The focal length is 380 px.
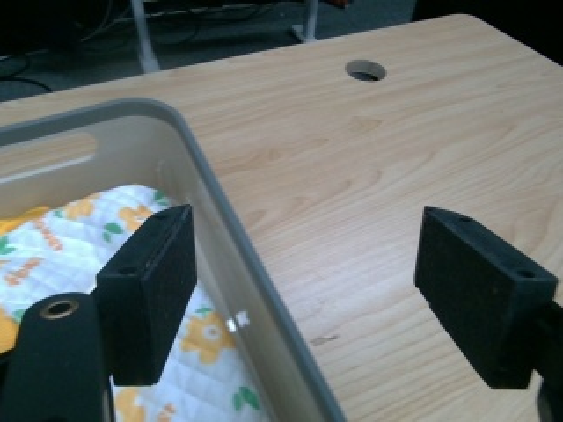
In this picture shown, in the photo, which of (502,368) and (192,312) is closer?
(502,368)

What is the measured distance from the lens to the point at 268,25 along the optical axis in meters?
1.943

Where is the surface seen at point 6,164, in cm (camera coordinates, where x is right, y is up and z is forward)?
(-18.2, 3.1, 24.6)

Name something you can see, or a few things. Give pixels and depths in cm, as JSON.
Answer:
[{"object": "flower-printed cloth", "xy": [65, 236], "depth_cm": 23.8}]

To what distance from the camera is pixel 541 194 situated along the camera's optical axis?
347mm

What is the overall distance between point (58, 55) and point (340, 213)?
71.60 inches

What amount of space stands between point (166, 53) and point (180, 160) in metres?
1.662

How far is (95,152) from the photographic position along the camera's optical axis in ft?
0.854

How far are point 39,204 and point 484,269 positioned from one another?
281 millimetres

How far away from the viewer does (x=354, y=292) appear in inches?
10.69

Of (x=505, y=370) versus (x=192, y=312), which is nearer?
(x=505, y=370)

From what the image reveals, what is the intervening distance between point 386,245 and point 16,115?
366mm

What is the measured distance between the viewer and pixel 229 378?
0.642ft

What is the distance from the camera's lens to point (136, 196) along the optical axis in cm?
25.7

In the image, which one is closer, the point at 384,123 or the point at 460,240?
the point at 460,240

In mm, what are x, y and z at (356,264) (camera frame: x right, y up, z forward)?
(56, -40, 287)

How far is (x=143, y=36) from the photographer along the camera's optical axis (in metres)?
1.471

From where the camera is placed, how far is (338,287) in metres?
0.273
